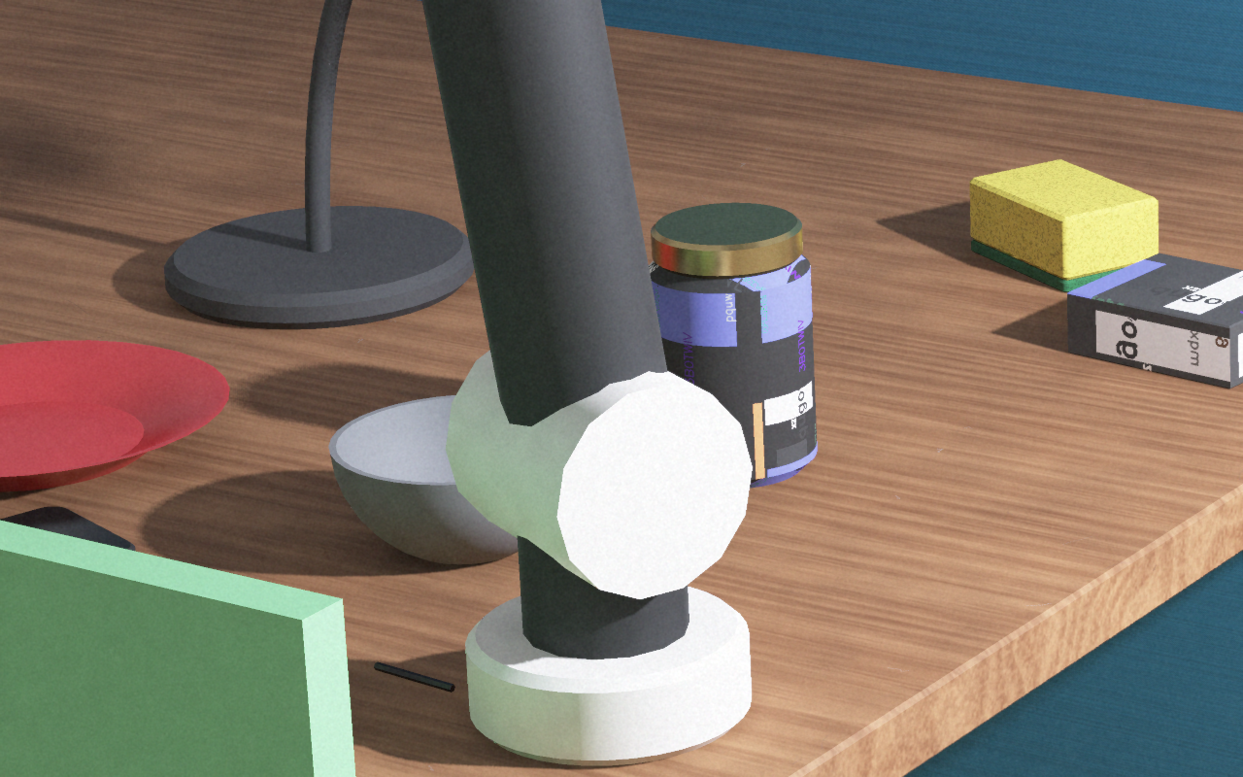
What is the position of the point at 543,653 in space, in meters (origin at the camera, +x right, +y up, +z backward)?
(-0.029, -0.099, -1.750)

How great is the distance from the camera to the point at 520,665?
1.740 metres

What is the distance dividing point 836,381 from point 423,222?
0.963 ft

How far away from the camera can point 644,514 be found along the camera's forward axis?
1.712 m

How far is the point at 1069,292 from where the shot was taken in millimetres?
2143

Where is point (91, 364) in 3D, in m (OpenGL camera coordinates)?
(-0.245, 0.011, -2.162)

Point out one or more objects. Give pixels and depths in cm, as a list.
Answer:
- sponge (1061, 223): 222.6 cm

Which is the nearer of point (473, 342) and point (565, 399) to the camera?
point (565, 399)

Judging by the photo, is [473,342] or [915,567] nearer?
[915,567]

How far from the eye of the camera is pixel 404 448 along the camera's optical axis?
1.989 m

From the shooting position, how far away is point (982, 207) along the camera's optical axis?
2287mm

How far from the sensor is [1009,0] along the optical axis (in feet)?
8.469

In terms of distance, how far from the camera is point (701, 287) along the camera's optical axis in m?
1.974

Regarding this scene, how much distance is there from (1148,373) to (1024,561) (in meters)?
0.238

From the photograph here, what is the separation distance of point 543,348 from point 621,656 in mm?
125

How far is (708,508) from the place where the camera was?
1.725 metres

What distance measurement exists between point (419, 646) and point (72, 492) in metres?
0.252

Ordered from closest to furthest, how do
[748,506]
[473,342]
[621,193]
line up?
[621,193]
[748,506]
[473,342]
